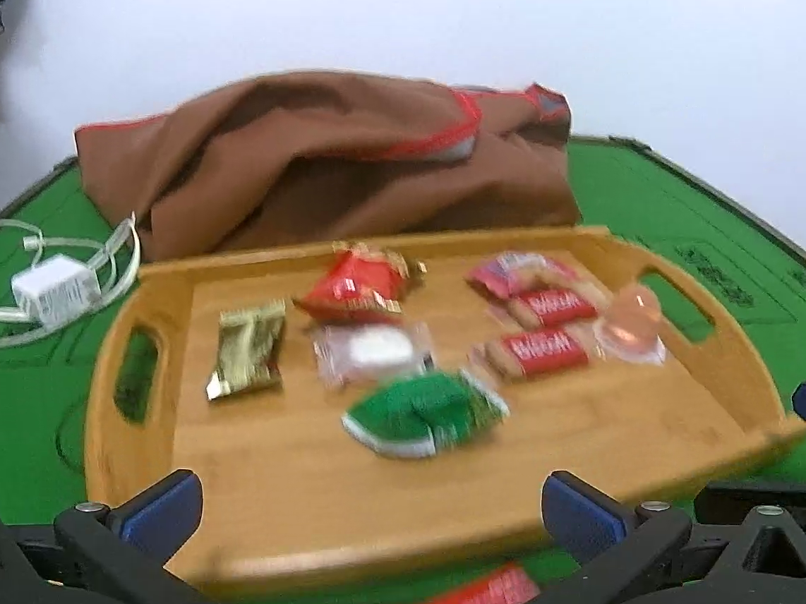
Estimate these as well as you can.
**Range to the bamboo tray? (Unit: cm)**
Roughly 21.2 cm

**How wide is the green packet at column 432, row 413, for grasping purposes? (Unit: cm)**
Roughly 3.5 cm

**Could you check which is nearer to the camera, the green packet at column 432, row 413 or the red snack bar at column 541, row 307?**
The green packet

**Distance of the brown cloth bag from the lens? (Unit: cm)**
Roughly 32.6 cm

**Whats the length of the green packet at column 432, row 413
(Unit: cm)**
Roughly 6.3 cm

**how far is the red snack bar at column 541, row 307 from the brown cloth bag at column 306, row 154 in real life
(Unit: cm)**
Roughly 18.1 cm

